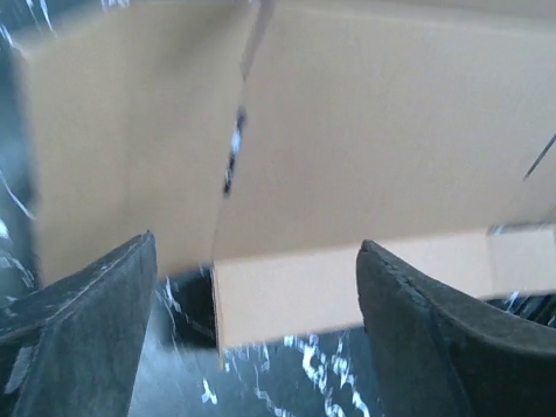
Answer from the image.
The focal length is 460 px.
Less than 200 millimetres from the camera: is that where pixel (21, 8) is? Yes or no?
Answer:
no
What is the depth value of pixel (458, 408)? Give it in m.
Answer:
0.076 metres.
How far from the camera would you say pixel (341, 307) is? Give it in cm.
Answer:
Roughly 35.1 centimetres from the viewpoint.
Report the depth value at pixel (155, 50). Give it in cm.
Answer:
Roughly 18.6 centimetres.
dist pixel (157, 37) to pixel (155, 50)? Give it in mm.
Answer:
Roughly 5 millimetres.
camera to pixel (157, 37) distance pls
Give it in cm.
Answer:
Its depth is about 18.3 centimetres.
